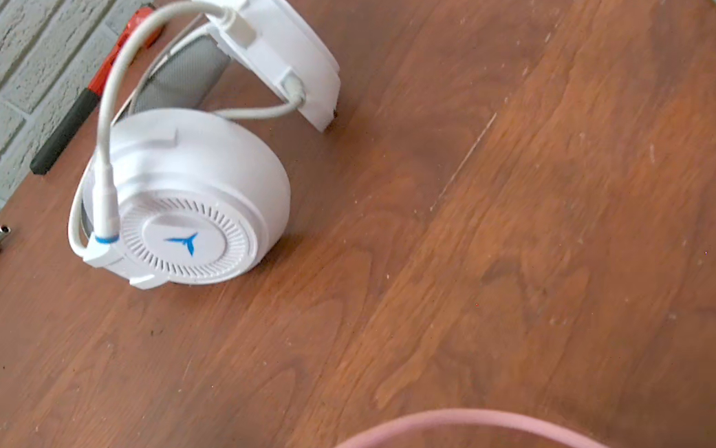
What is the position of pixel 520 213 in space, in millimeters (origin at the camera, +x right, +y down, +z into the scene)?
(64, -4, 198)

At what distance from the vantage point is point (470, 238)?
20.4cm

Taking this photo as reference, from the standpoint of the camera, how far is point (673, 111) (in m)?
0.189

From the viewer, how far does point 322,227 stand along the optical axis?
0.246 metres

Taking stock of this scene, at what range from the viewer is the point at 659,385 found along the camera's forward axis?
0.498 ft

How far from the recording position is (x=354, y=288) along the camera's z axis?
0.720 ft

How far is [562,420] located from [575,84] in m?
0.131

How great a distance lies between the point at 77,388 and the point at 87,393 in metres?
0.015

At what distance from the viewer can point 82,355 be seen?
0.981ft

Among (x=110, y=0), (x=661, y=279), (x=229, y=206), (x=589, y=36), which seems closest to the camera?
(x=661, y=279)

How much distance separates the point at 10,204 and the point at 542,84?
56.8 centimetres

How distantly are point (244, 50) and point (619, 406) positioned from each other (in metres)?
0.191

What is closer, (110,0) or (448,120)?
(448,120)

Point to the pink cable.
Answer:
(450, 418)

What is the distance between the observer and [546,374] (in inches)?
6.57

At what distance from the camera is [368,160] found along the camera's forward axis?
0.831 ft

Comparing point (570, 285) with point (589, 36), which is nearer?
point (570, 285)

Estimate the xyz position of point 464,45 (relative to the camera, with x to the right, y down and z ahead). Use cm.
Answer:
(5.4, -8.9, 25.9)
